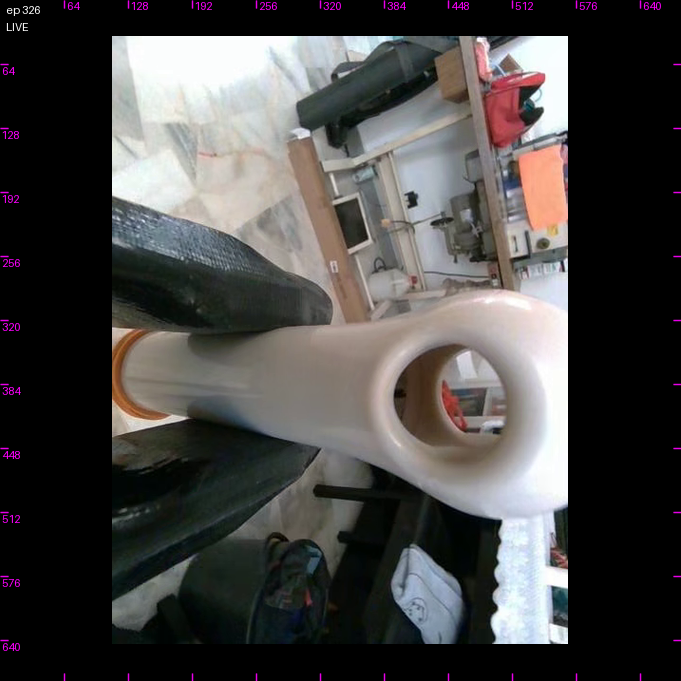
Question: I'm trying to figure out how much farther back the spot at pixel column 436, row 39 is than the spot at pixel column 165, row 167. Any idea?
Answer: 295 mm

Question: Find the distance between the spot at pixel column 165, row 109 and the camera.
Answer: 1054 mm

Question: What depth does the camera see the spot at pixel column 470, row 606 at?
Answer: 1024 mm

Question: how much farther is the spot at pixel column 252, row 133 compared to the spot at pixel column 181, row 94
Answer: 245 mm

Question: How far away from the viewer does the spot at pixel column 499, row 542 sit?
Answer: 1068 mm

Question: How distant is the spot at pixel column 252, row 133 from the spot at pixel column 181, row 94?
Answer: 288 mm

